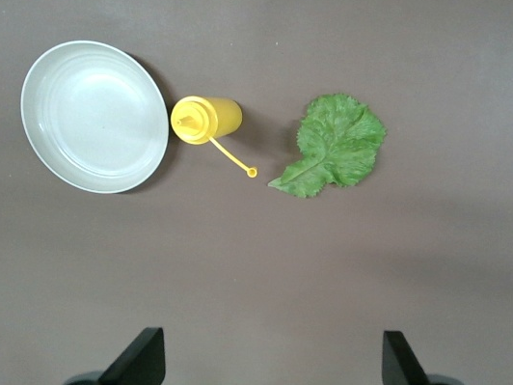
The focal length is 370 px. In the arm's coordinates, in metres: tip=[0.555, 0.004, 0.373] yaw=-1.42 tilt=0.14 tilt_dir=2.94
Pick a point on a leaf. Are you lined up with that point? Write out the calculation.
Leaf: pixel (340, 134)
Where the gripper would land: (303, 181)
Error right in the picture ≈ 0.051 m
Error up in the picture ≈ 0.063 m
Picture right, in the arm's axes = (cos(yaw), sin(yaw)) = (cos(-1.42), sin(-1.42)) = (0.150, -0.989)
Picture up, in the arm's axes = (-sin(yaw), cos(yaw)) = (0.989, 0.150)
Move = error right × picture right + error up × picture up = 0.051 × (0.150, -0.989) + 0.063 × (0.989, 0.150) = (0.070, -0.041) m
Target = tip + move = (0.555, 0.004) + (0.070, -0.041) = (0.625, -0.037) m
Length of the move = √(0.070² + (-0.041)²) = 0.081 m
Lined up (within 0.02 m)? 0.081 ≥ 0.02, so no
